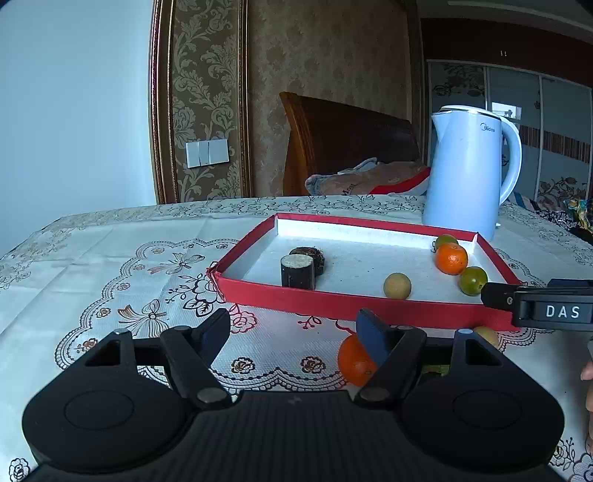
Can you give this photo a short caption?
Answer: A robot gripper faces a red-rimmed tray of small items on a patterned tablecloth, with a blue kettle behind it.
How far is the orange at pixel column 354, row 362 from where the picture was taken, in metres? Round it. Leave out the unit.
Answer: 0.17
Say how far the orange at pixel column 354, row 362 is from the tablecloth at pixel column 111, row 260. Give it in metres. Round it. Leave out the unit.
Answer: 0.37
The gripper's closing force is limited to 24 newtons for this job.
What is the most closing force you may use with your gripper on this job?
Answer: 24 newtons
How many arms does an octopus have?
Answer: Eight arms
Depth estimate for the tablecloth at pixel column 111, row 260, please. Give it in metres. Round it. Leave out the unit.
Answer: 0.35
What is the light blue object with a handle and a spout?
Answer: Kettle
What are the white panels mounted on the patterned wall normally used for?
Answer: Switching lights on and off
